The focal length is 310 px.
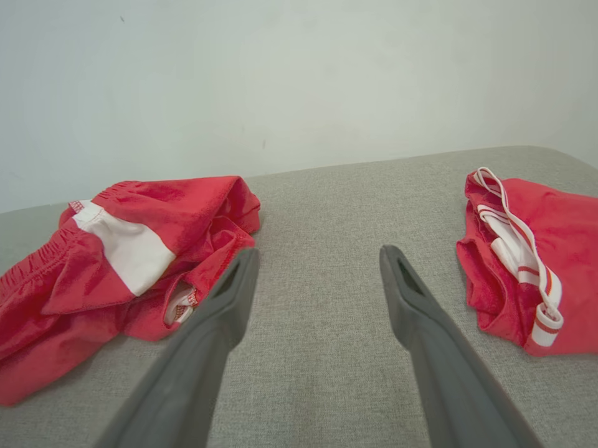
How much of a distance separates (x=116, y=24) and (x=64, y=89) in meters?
0.17

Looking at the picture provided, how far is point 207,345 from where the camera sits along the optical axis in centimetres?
7.2

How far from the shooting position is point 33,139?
0.67 meters

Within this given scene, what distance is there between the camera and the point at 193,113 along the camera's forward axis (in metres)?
0.61

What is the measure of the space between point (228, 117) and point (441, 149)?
16.28 inches

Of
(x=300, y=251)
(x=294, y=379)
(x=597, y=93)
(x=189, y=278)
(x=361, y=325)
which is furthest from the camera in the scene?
(x=597, y=93)

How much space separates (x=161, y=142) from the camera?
2.120ft

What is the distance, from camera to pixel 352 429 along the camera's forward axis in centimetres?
15.4

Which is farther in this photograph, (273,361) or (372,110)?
(372,110)

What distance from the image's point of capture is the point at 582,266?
0.18 m

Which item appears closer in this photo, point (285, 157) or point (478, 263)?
point (478, 263)

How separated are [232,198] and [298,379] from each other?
0.525 ft

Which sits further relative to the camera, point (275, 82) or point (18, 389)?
point (275, 82)

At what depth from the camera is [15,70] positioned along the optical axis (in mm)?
608

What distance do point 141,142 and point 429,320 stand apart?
697 millimetres

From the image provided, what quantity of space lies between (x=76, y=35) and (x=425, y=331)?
735mm

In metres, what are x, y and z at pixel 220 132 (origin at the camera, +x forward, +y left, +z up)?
(0.622, 0.150, 0.177)

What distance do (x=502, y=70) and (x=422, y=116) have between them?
0.15m

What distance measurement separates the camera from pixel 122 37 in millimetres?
561

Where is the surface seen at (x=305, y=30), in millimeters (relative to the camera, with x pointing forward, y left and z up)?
(522, -12, 318)

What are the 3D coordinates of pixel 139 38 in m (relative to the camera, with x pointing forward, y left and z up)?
(0.560, 0.270, 0.314)

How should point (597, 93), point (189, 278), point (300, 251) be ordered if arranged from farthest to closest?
point (597, 93) > point (300, 251) > point (189, 278)

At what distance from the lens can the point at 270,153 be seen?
0.63 m
